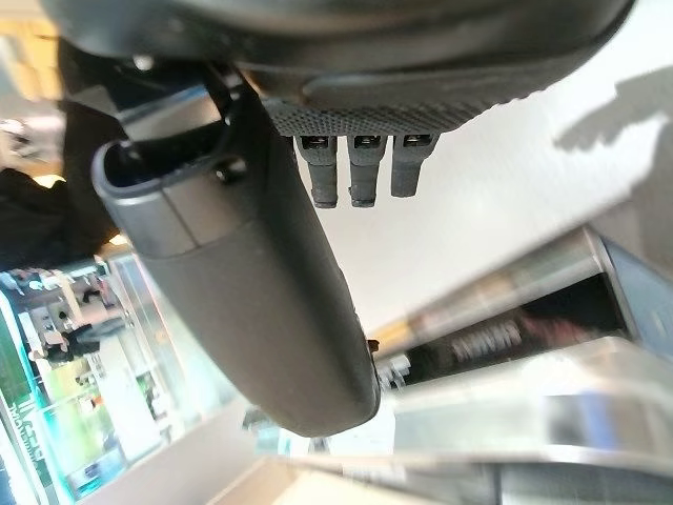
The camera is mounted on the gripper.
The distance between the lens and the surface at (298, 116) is 7.2 cm.
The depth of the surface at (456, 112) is 6.5 cm.
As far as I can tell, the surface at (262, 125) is 5.5 cm from the camera.
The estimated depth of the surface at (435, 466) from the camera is 24.5 cm.
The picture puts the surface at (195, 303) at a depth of 6.5 cm.
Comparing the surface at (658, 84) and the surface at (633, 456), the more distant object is the surface at (658, 84).
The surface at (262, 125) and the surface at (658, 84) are 25.7 cm apart.
